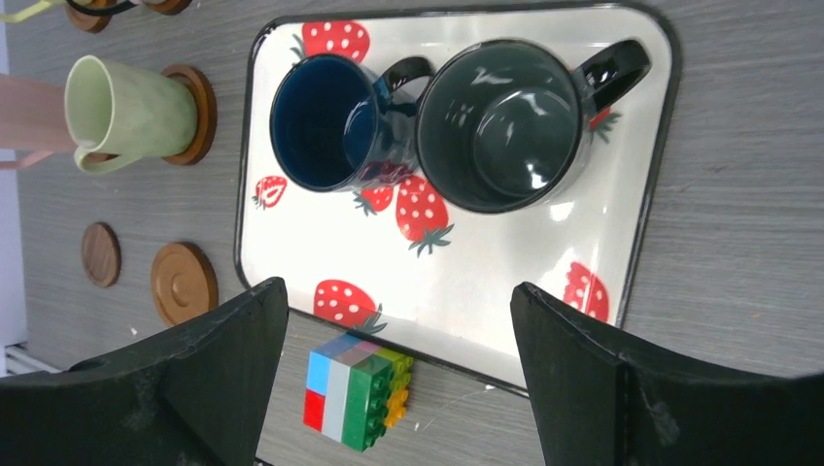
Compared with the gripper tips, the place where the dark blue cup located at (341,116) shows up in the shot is higher.
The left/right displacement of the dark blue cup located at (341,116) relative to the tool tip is 4.9 cm to the left.
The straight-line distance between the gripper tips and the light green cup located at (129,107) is 36.7 cm.
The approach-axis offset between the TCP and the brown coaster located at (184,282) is 19.1 cm.
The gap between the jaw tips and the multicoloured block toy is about 18.2 cm.
